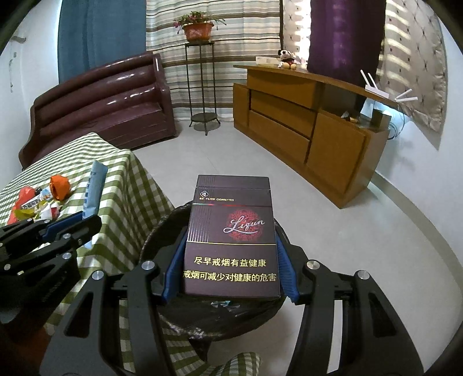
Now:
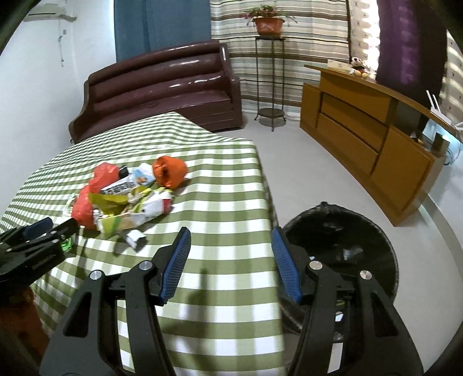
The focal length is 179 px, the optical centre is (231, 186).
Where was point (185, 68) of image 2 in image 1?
[121, 83]
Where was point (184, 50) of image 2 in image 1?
[120, 65]
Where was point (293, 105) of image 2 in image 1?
[226, 106]
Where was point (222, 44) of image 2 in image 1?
[155, 56]
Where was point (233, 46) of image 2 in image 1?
[166, 56]
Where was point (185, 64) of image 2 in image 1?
[121, 79]
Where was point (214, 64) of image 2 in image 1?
[148, 77]
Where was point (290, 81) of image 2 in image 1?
[221, 84]
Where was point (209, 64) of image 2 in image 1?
[143, 76]
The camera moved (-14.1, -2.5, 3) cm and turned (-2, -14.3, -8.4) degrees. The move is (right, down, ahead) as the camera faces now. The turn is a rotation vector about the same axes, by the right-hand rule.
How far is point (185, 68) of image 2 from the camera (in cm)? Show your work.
Same point in image 1: (121, 83)
Lens distortion: too large to triangulate
Depth ~ 166.2 cm
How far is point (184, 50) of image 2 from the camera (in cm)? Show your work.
Same point in image 1: (120, 65)
Lens distortion: too large to triangulate
Depth ~ 154.8 cm
